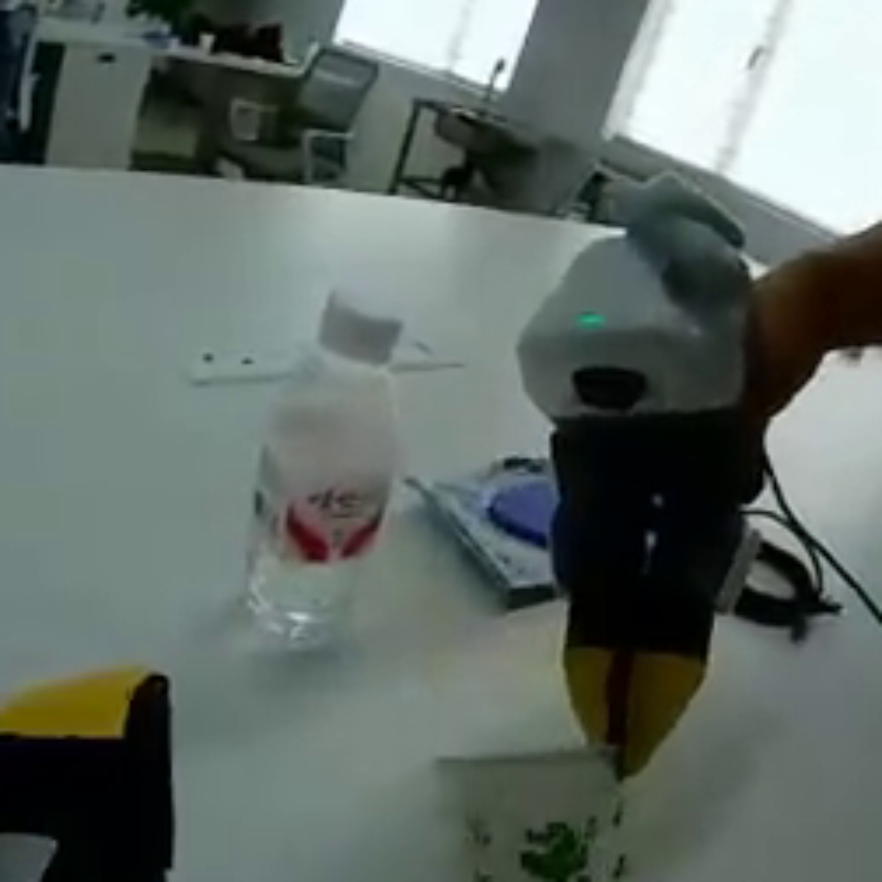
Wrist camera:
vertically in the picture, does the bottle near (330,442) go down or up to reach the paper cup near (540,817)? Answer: Down
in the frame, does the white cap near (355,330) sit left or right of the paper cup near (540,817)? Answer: Left
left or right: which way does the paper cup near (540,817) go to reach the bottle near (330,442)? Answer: Left
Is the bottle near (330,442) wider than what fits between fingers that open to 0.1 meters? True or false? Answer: False
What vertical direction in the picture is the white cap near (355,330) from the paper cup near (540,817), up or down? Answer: Up
